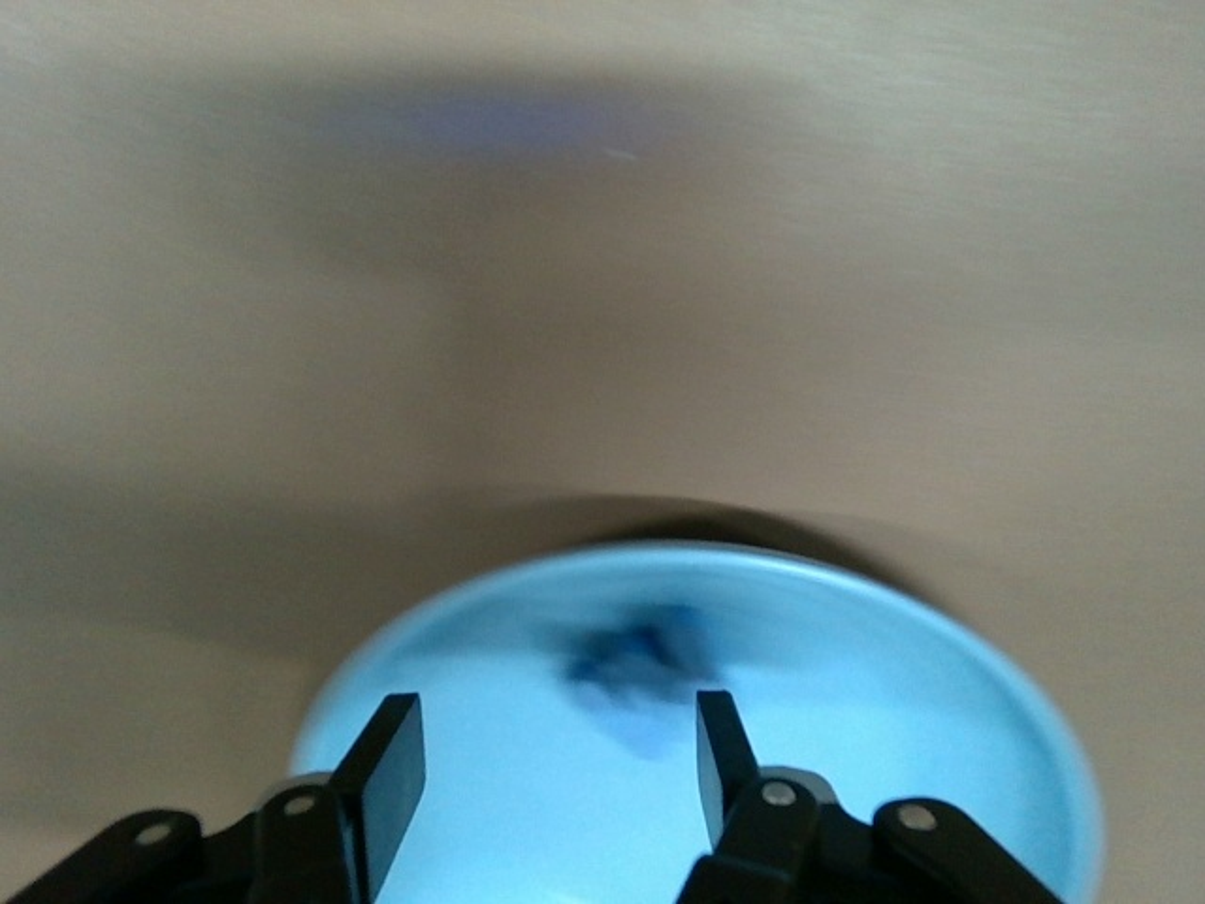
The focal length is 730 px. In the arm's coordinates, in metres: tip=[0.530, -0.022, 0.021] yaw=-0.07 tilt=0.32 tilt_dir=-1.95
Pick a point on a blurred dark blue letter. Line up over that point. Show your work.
Blurred dark blue letter: pixel (631, 660)
Where the gripper would land: (569, 667)
Gap right in the picture ≈ 0.016 m
Gap up in the picture ≈ 0.003 m
Picture right, in the arm's axes = (cos(yaw), sin(yaw)) = (cos(-0.07), sin(-0.07)) = (0.998, -0.070)
Picture up, in the arm's axes = (-sin(yaw), cos(yaw)) = (0.070, 0.998)
Move = gap right × picture right + gap up × picture up = 0.016 × (0.998, -0.070) + 0.003 × (0.070, 0.998) = (0.016, 0.002) m
Goal = tip + move = (0.530, -0.022) + (0.016, 0.002) = (0.546, -0.020) m
Length of the move = √(0.016² + 0.002²) = 0.016 m
Lined up before moving (within 0.02 m)? 0.016 < 0.02, so yes
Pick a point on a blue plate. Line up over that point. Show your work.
Blue plate: pixel (904, 716)
Where the gripper would land: (569, 667)
Gap right in the picture ≈ 0.082 m
Gap up in the picture ≈ -0.009 m
Picture right, in the arm's axes = (cos(yaw), sin(yaw)) = (cos(-0.07), sin(-0.07)) = (0.998, -0.070)
Picture up, in the arm's axes = (-sin(yaw), cos(yaw)) = (0.070, 0.998)
Move = gap right × picture right + gap up × picture up = 0.082 × (0.998, -0.070) + (-0.009) × (0.070, 0.998) = (0.081, -0.015) m
Goal = tip + move = (0.530, -0.022) + (0.081, -0.015) = (0.611, -0.037) m
Length of the move = √(0.081² + (-0.015)²) = 0.082 m
Lined up before moving (within 0.02 m)? 0.082 ≥ 0.02, so no
